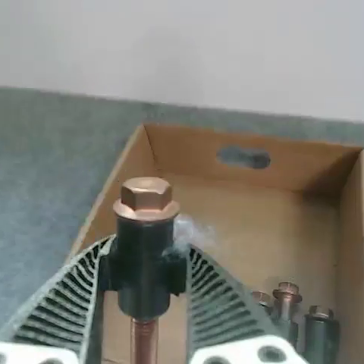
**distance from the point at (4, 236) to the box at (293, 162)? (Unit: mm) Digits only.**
284

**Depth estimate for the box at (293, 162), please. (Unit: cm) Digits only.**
29.6

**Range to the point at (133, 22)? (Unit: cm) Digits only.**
36.7

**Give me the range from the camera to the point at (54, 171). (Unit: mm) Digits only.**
387

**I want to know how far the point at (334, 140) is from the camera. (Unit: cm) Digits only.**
35.9

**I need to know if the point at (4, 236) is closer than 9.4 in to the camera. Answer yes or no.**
no

